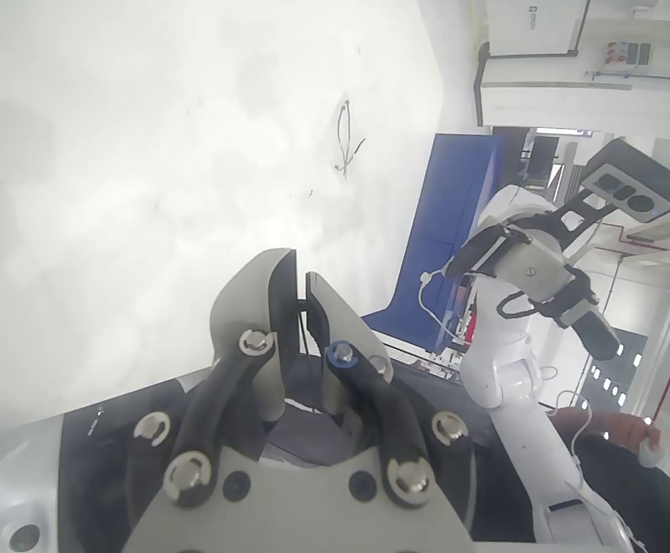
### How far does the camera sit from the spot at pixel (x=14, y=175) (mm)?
139 millimetres

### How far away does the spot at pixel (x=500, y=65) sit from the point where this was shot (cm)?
404.6 centimetres

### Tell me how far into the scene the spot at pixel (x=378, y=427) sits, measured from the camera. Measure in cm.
7.0 centimetres

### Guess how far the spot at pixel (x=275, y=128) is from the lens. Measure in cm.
30.4 centimetres

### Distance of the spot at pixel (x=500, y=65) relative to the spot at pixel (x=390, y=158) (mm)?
4820 millimetres

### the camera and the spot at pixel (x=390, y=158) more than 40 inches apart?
no

